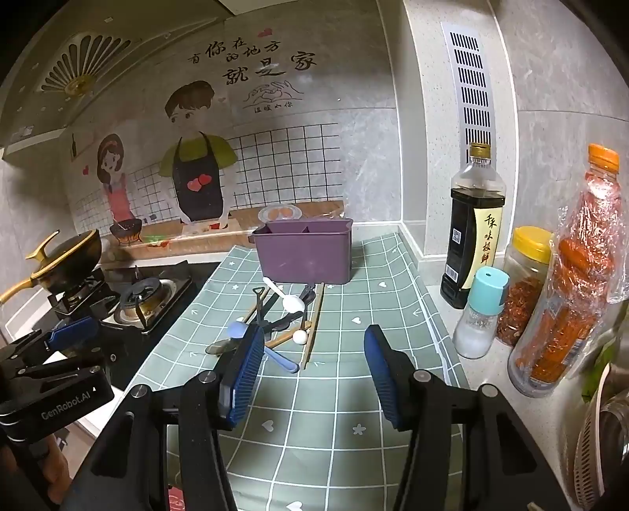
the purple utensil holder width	18.1 cm
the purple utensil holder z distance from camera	44.5 cm
